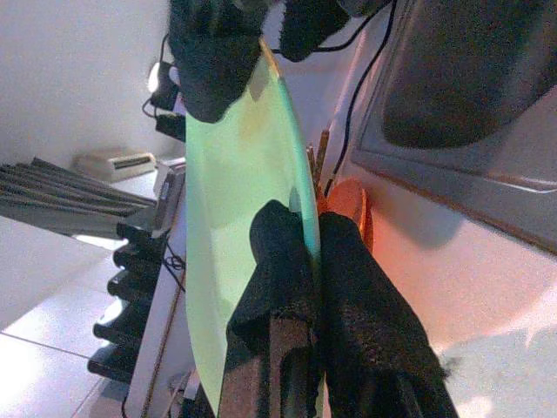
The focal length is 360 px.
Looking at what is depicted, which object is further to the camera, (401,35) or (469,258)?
(401,35)

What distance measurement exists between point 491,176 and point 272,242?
0.146 metres

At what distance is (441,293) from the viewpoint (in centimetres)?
18.6

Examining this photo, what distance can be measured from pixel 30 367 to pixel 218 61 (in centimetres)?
89.1

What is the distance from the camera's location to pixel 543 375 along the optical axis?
116mm

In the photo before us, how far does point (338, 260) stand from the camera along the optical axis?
0.247 feet

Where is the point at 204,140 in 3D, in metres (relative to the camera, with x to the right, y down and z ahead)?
(-0.050, -0.046, 0.232)

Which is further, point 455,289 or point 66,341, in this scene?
point 66,341

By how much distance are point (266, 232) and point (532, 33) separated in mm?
506

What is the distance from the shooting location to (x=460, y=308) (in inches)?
6.55

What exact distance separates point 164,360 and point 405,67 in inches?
25.41

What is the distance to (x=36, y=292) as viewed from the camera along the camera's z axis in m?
0.974

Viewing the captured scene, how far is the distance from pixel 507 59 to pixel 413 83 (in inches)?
4.60

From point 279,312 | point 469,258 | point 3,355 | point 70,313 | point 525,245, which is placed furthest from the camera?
point 70,313

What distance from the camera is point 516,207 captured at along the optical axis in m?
0.153

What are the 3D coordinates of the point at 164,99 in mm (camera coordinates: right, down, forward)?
(-199, -191, 603)

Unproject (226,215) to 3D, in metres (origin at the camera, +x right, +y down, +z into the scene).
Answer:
(-0.032, 0.003, 0.208)

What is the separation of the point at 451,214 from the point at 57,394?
2.721 ft

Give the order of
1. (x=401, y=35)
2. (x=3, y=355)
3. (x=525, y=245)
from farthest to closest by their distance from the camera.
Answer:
(x=3, y=355) > (x=401, y=35) > (x=525, y=245)

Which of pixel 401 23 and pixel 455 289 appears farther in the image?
pixel 401 23

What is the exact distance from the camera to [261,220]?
0.094 metres

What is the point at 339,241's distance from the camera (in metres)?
0.081

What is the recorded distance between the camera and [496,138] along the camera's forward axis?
18.3 cm
